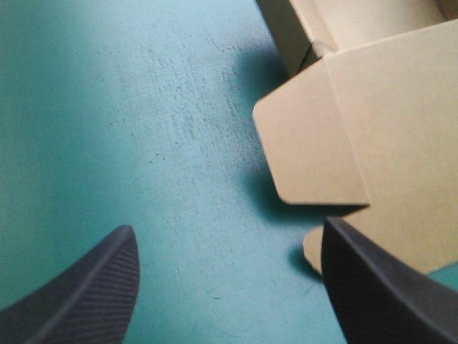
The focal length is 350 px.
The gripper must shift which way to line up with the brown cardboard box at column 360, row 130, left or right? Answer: right
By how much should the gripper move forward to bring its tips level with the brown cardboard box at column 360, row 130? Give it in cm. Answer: 19.9
